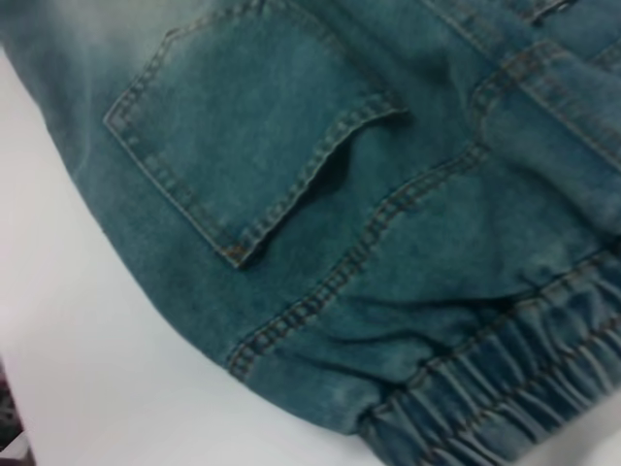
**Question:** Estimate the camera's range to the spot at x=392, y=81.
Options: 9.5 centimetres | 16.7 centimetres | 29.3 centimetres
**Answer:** 29.3 centimetres

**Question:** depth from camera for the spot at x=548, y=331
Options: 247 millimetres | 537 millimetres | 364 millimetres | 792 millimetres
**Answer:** 247 millimetres

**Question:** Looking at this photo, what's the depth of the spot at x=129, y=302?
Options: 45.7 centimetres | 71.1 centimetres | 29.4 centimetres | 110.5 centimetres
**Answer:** 29.4 centimetres

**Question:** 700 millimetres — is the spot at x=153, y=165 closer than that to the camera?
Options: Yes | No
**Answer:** Yes

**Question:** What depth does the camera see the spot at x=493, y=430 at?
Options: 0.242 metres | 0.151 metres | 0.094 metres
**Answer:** 0.242 metres

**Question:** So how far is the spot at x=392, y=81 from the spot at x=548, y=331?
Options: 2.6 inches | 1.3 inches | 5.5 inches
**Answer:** 5.5 inches

